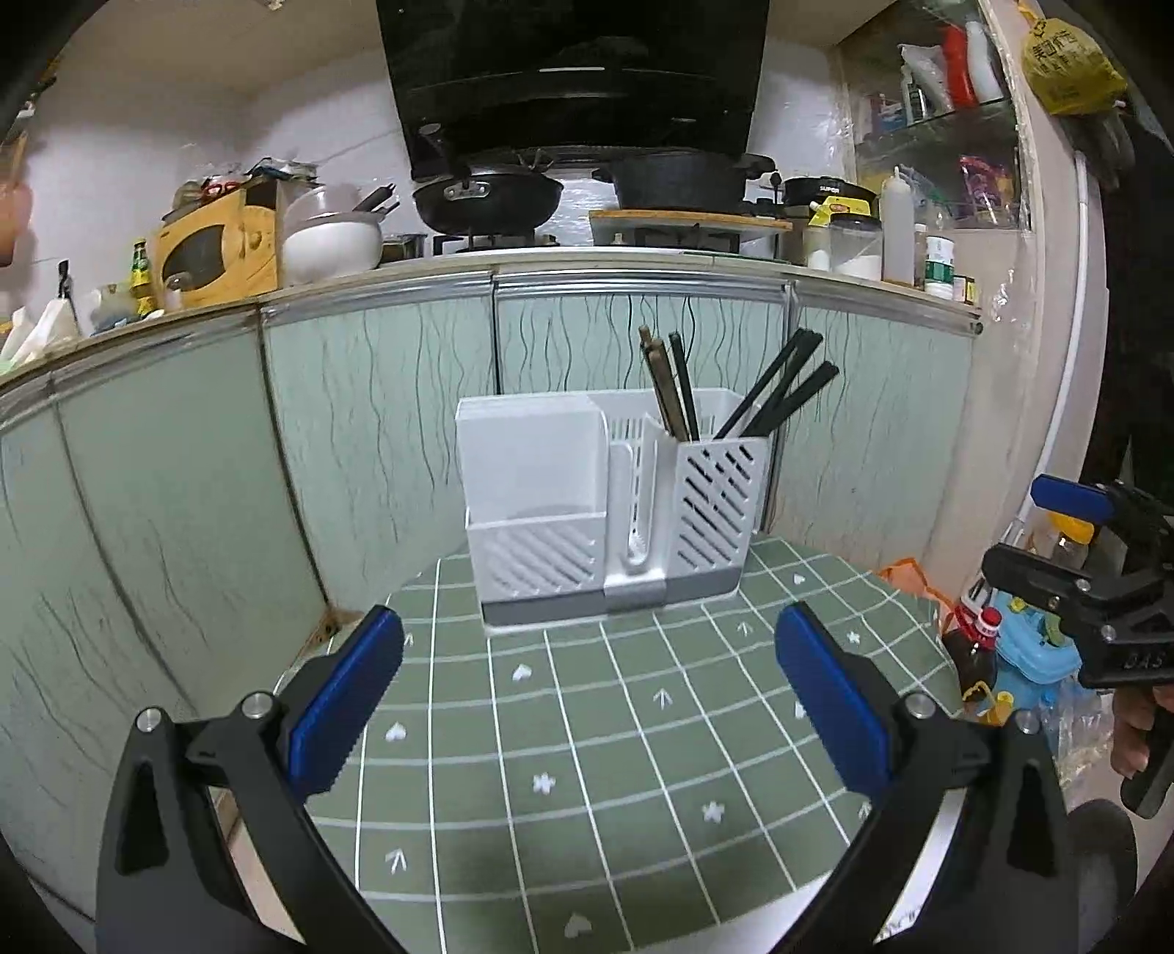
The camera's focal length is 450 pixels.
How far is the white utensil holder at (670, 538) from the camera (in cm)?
38.6
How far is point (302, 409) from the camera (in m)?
0.692
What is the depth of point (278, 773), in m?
0.048
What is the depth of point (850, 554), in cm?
78.7
